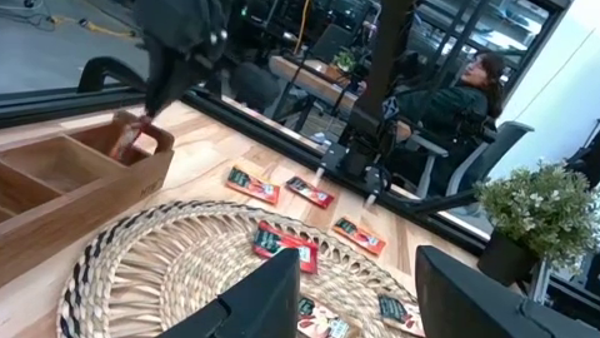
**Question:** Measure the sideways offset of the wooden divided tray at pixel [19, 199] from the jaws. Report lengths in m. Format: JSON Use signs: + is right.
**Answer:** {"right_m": -0.25}

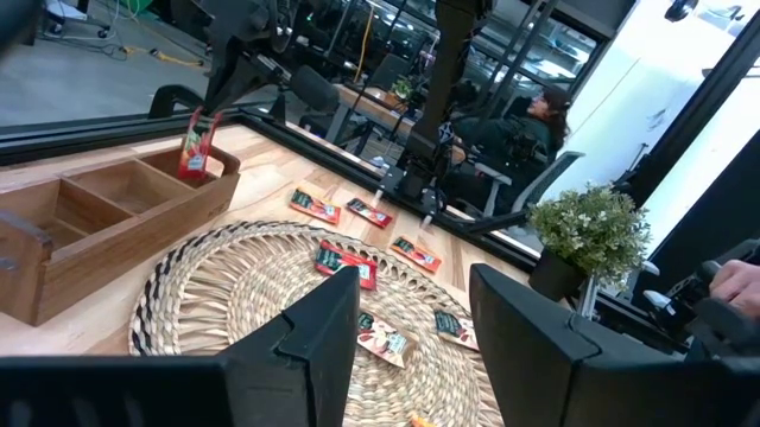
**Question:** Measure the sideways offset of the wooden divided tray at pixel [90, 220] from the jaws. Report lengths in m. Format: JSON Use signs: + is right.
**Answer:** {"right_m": -0.25}

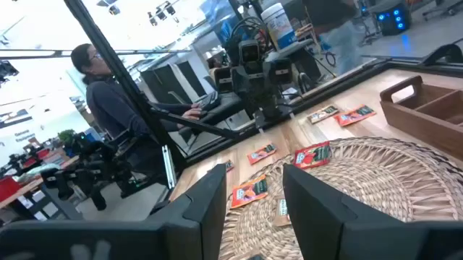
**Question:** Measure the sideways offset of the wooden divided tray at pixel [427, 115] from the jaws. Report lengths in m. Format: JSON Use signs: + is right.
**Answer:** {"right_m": 0.26}

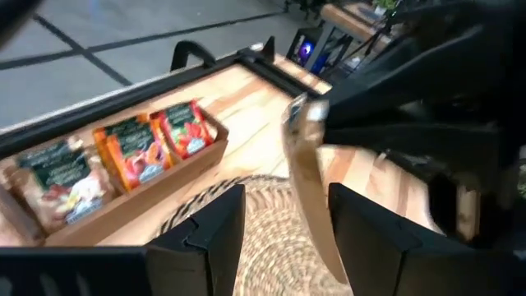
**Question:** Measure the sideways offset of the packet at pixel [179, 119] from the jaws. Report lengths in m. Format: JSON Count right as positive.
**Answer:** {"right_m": -0.12}

